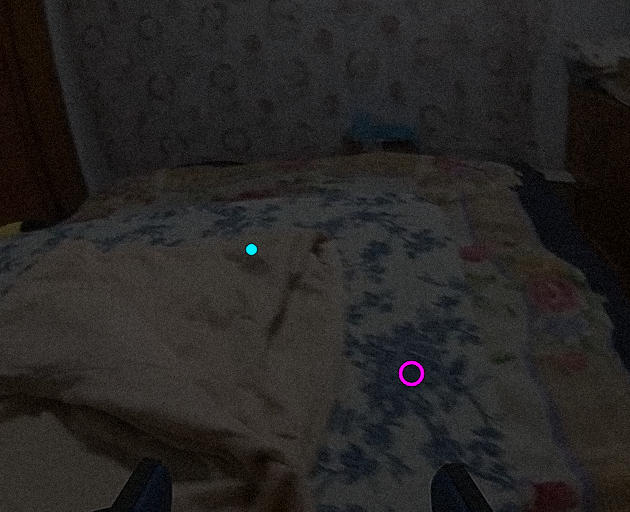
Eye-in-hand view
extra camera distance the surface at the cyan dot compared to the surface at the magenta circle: 0.121 metres.
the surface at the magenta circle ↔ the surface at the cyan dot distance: 0.174 metres.
